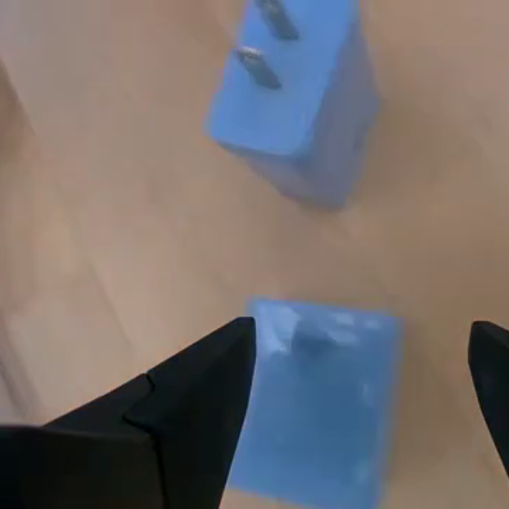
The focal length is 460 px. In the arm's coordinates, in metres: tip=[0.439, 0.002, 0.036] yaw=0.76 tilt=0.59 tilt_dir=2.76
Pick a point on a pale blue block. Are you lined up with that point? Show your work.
Pale blue block: pixel (311, 450)
Spot straight below the gripper: (370, 339)
Offset right in the picture ≈ -0.017 m
Offset up in the picture ≈ -0.029 m
Picture right, in the arm's axes = (cos(yaw), sin(yaw)) = (cos(0.76), sin(0.76)) = (0.725, 0.689)
Picture up, in the arm's axes = (-sin(yaw), cos(yaw)) = (-0.689, 0.725)
Move = offset right × picture right + offset up × picture up = -0.017 × (0.725, 0.689) + (-0.029) × (-0.689, 0.725) = (0.008, -0.033) m
New position = tip + move = (0.439, 0.002) + (0.008, -0.033) = (0.447, -0.031) m
Length of the move = √(0.008² + (-0.033)²) = 0.034 m
Lined up (within 0.02 m)? 0.034 ≥ 0.02, so no
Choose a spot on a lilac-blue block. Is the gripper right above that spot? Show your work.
Lilac-blue block: pixel (293, 127)
Spot straight below the gripper: (370, 339)
Offset right in the picture ≈ -0.013 m
Offset up in the picture ≈ 0.049 m
Picture right, in the arm's axes = (cos(yaw), sin(yaw)) = (cos(0.76), sin(0.76)) = (0.725, 0.689)
Picture up, in the arm's axes = (-sin(yaw), cos(yaw)) = (-0.689, 0.725)
Move = offset right × picture right + offset up × picture up = -0.013 × (0.725, 0.689) + 0.049 × (-0.689, 0.725) = (-0.043, 0.027) m
New position = tip + move = (0.439, 0.002) + (-0.043, 0.027) = (0.396, 0.029) m
Length of the move = √((-0.043)² + 0.027²) = 0.051 m
Lined up (within 0.02 m)? 0.051 ≥ 0.02, so no
